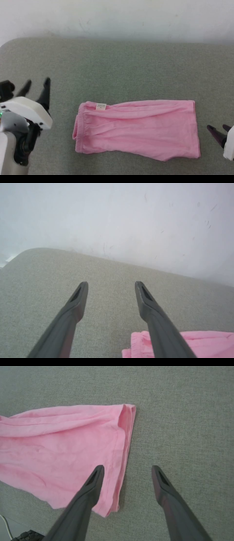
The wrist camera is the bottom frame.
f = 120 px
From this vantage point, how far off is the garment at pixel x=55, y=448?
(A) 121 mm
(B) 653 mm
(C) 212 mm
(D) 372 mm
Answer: (C)
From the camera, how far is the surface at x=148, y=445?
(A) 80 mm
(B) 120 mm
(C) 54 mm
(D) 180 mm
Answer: (D)
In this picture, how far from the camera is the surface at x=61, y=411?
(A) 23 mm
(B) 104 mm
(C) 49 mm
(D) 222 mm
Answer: (D)
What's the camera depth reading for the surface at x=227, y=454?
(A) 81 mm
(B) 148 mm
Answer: (B)
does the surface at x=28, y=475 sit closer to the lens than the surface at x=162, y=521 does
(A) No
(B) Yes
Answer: (A)
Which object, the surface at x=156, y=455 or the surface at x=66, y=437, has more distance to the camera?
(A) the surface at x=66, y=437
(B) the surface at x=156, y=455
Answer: (A)
